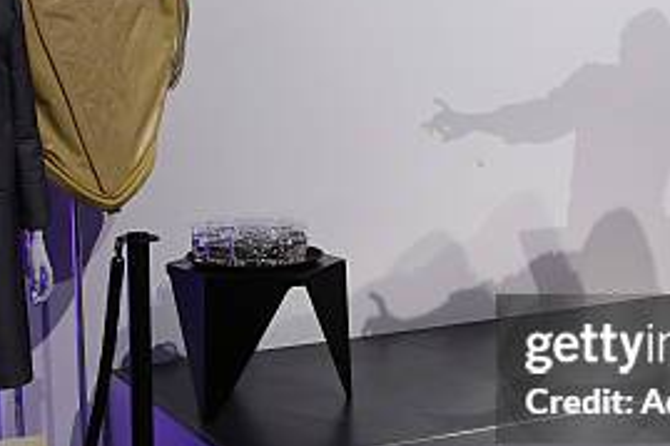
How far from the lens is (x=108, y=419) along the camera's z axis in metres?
3.36

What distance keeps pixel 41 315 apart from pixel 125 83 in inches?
30.5

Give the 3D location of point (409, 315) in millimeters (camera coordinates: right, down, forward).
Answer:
(208, 256, 3910)

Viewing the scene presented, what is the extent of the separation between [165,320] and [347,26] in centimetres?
90

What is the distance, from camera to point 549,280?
413 cm

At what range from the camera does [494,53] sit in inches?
154

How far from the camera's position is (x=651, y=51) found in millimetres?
4171

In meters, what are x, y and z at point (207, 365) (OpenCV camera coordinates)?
(-0.27, 0.30, 3.00)

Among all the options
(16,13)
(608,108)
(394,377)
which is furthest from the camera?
(608,108)

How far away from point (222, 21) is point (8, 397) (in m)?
1.06

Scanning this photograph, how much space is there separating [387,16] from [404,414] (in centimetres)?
118

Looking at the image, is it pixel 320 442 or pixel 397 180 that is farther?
pixel 397 180

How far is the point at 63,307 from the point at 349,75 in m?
0.97

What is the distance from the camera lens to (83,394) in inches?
131

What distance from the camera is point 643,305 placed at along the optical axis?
4174mm

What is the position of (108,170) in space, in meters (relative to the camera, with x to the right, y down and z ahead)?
(-0.47, -0.11, 2.92)

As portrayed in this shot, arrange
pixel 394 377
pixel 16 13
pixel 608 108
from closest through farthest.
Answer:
pixel 16 13
pixel 394 377
pixel 608 108

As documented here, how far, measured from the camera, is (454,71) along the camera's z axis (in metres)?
3.87

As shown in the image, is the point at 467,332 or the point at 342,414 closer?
the point at 342,414

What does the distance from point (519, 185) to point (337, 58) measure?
70 centimetres

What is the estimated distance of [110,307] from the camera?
2.80 meters

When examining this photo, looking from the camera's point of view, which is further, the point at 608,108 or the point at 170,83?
the point at 608,108

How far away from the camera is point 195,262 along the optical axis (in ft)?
10.1
